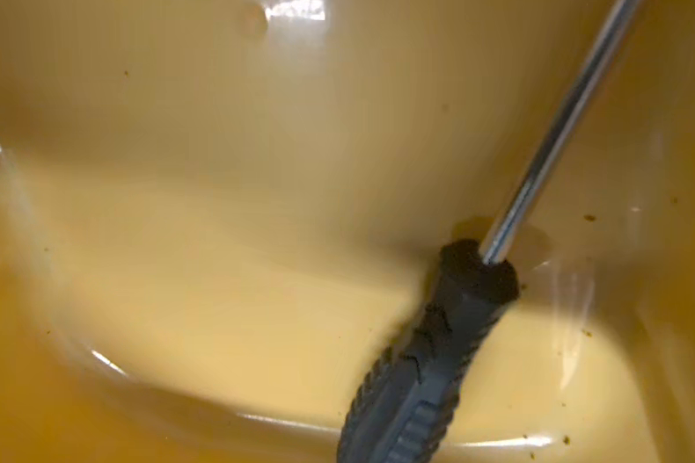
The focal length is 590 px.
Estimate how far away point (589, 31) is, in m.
0.10
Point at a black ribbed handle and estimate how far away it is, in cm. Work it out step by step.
Position in the image: (403, 407)
Opposite edges: (381, 358), (459, 399)
Span in the image = sqrt((459 - 381)^2 + (399 - 358)^2) = 88 px
Actual span: about 1.9 cm
Depth = focal length * actual span / span in the image = 590 * 1.9 / 88 = 12.7 cm
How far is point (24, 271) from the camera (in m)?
0.15
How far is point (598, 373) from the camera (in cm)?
13.3
